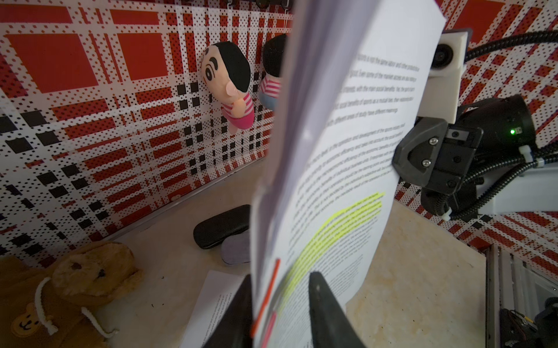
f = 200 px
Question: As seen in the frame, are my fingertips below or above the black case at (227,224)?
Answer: In the frame, the fingertips are below the black case at (227,224).

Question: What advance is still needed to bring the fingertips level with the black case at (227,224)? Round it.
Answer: Around 31 cm forward.

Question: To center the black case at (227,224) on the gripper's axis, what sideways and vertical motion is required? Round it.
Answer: It's 13 cm to the left and 24 cm down.

